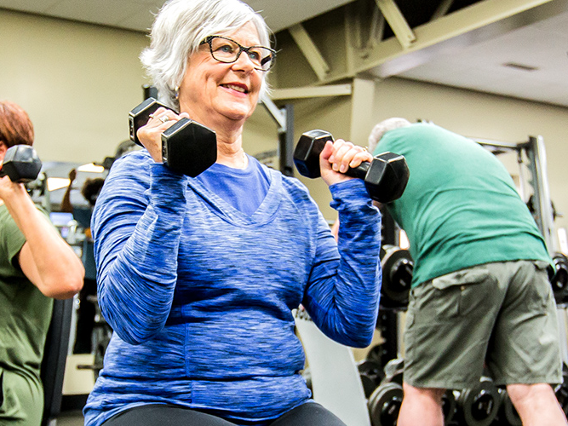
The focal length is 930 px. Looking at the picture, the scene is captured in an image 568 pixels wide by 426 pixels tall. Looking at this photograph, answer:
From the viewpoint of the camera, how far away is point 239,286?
1.07m

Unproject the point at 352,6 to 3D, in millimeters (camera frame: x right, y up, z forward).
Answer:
(438, 1358, 6173)

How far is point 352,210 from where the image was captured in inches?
46.0

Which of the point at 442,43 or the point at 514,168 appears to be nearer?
the point at 442,43

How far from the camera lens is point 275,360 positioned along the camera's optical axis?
110cm

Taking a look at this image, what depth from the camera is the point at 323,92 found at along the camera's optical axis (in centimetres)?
637

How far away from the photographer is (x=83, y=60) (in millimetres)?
5804

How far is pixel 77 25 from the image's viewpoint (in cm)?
581

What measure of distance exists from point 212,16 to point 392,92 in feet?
19.6

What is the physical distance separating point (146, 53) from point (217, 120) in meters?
0.17

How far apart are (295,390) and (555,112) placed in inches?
301

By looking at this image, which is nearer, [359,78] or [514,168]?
[359,78]

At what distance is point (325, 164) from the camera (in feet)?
3.86

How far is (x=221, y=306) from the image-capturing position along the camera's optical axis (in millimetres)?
1066

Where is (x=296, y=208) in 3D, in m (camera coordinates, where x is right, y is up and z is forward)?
(0.02, 0.01, 1.22)

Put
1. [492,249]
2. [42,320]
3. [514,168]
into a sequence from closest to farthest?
[42,320], [492,249], [514,168]

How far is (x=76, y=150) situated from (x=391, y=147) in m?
3.83

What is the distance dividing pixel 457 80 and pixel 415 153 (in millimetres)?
5298

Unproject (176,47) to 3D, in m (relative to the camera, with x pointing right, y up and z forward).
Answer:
(-0.14, 0.21, 1.16)

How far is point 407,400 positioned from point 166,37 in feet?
4.04

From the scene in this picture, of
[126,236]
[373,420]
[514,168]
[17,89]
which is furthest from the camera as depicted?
[514,168]

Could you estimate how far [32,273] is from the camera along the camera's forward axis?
1.44m

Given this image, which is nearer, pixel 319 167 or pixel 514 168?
pixel 319 167
